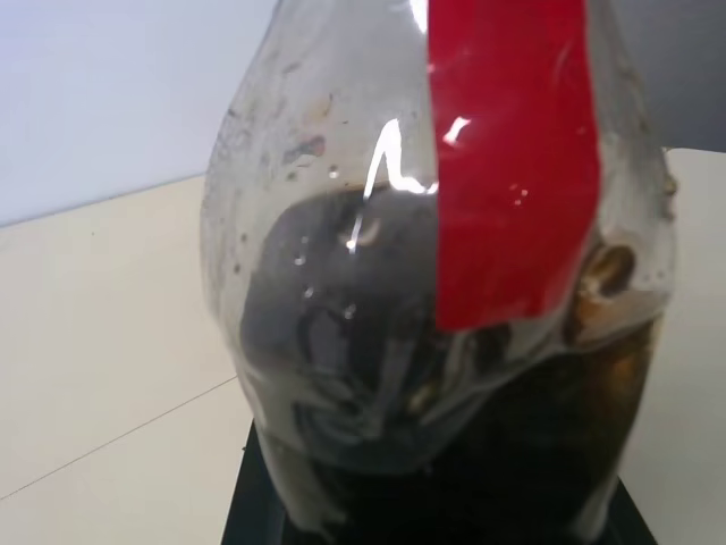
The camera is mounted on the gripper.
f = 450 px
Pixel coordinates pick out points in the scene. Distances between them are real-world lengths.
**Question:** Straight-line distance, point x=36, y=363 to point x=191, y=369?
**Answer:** About 10.2cm.

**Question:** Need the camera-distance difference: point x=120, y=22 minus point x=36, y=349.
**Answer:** About 19.6cm.

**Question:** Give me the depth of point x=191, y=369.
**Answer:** About 25.4cm.

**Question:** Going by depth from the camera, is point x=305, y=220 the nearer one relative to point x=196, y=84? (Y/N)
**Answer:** Y.

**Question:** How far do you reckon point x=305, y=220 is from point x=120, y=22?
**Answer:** About 47.7cm.

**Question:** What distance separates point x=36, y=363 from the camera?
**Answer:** About 26.9cm.

